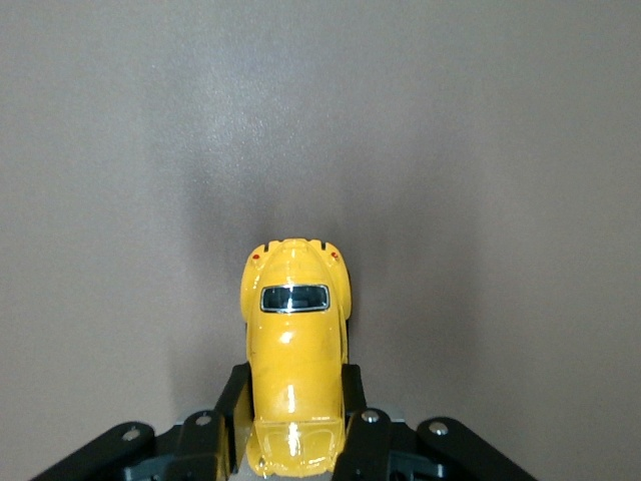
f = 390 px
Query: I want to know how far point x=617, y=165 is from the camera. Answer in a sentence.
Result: The estimated depth of point x=617, y=165 from the camera is 18.1 cm.
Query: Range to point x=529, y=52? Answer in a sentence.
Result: Point x=529, y=52 sits 17.3 cm from the camera.
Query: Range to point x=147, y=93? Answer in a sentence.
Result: Measured from the camera, point x=147, y=93 is 16.5 cm away.
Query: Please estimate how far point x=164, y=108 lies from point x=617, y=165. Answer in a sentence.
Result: The Euclidean distance from point x=164, y=108 to point x=617, y=165 measures 20.9 cm.
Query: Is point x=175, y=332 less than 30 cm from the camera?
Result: Yes.
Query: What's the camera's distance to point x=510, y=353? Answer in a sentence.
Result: From the lens, point x=510, y=353 is about 18.8 cm away.
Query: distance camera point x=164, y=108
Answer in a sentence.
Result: Measured from the camera, point x=164, y=108 is 16.6 cm away.
